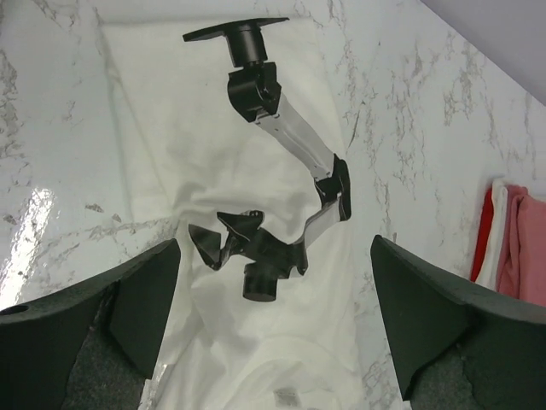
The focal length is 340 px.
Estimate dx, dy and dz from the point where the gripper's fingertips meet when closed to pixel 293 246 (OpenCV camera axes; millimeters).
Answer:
(18, 23, 198)

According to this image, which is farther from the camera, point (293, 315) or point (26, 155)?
point (293, 315)

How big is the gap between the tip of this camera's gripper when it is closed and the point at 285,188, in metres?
0.209

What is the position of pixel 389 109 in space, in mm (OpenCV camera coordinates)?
(146, -127, 437)

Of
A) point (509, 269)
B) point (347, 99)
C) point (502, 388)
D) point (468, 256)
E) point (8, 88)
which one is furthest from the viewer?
point (468, 256)

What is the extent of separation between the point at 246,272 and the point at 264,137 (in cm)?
14.4

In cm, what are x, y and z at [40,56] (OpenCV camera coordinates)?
(-19.9, -12.5, 27.7)

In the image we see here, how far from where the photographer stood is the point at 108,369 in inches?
3.43

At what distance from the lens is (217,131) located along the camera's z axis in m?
0.342

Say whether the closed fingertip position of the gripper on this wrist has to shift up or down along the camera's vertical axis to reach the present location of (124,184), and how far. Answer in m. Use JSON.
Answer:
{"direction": "up", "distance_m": 0.039}

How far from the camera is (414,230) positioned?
1.524 feet

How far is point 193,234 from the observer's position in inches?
12.08

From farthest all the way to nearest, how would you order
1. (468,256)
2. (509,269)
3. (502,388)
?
(468,256) → (509,269) → (502,388)

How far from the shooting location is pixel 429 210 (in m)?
0.475

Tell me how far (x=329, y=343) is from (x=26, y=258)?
0.331 metres

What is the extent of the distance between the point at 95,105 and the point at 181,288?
0.188 meters

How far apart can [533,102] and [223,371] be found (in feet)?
2.146

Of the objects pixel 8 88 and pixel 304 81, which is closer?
pixel 8 88

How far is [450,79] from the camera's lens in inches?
19.07

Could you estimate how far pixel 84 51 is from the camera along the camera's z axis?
0.952 ft

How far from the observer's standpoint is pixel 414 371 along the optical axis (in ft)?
0.339

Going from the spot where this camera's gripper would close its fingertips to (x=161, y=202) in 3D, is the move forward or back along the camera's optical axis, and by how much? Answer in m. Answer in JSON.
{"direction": "forward", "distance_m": 0.173}

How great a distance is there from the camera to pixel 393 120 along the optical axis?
0.442m

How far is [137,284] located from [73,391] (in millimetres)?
35

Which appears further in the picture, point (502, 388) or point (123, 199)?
point (123, 199)

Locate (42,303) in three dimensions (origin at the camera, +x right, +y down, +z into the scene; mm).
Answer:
(-57, 23, 80)

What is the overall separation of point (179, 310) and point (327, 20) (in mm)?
364
